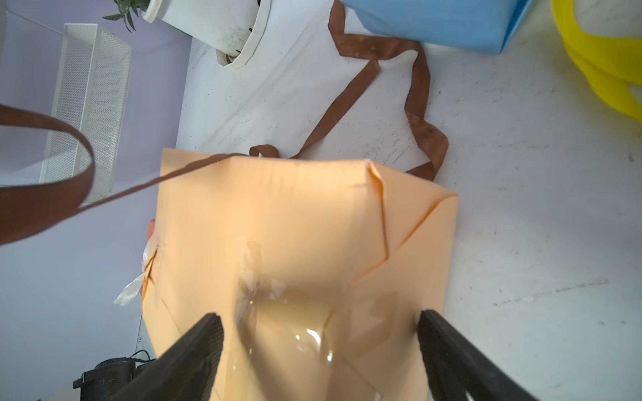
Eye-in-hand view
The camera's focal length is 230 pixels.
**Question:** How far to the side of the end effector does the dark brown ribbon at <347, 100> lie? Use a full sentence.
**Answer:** With respect to the gripper tips, the lateral displacement of the dark brown ribbon at <347, 100> is 0.032 m right.

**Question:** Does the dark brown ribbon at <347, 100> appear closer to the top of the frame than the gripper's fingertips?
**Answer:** Yes.

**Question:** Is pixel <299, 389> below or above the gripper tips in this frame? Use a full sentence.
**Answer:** Pixel <299, 389> appears below the gripper tips in the frame.

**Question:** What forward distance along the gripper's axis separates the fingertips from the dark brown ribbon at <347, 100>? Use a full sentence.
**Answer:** Moving straight along its axis, the tool tip reaches the level of the dark brown ribbon at <347, 100> after 0.203 m.

